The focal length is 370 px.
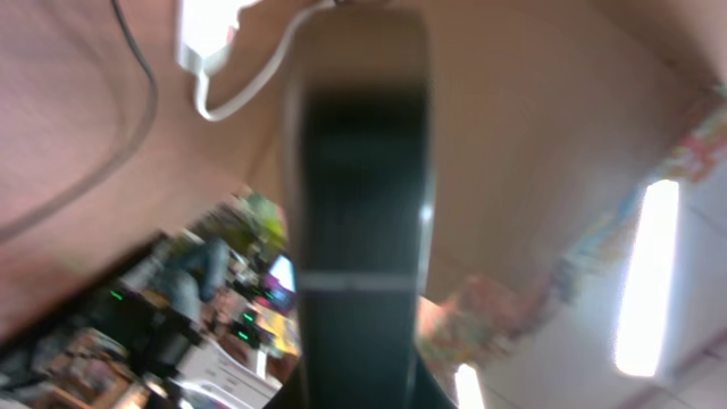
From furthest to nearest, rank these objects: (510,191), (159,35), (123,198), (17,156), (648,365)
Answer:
(648,365) > (510,191) > (123,198) > (159,35) > (17,156)

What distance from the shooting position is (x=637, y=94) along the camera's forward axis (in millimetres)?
784

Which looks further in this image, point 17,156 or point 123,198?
point 123,198

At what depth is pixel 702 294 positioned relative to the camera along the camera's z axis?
2.59m

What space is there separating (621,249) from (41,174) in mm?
3448

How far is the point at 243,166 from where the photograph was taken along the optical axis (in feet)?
2.76

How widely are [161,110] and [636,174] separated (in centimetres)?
95.9

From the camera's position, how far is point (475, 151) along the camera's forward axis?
868mm

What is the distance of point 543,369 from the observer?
2.96 m

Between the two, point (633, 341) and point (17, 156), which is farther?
point (633, 341)

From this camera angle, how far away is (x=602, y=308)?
2.89m

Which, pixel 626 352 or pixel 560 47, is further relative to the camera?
pixel 626 352

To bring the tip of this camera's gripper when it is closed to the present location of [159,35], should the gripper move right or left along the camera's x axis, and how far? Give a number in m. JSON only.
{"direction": "left", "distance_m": 0.173}

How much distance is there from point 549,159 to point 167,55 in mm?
805

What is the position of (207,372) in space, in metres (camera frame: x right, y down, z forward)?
(-0.203, 0.216, 0.474)

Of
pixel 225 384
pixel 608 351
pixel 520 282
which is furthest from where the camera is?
pixel 608 351

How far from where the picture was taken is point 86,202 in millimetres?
362

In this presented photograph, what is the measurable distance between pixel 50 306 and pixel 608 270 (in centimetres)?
344.3

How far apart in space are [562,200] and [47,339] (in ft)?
3.22

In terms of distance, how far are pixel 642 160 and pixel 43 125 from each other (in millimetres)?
1035

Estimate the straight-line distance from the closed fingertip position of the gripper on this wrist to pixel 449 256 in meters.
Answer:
0.92

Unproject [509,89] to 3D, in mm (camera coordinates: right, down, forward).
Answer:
(321, -258, 810)

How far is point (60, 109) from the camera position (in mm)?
263

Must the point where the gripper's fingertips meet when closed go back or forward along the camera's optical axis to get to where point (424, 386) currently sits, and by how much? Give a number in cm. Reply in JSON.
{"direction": "back", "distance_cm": 3.5}

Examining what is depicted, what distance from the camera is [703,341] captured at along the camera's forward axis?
253.3cm

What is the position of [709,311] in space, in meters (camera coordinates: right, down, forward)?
(2.420, 0.743, 2.556)

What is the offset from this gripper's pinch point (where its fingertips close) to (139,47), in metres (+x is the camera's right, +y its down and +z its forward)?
(-0.183, -0.163, 0.202)
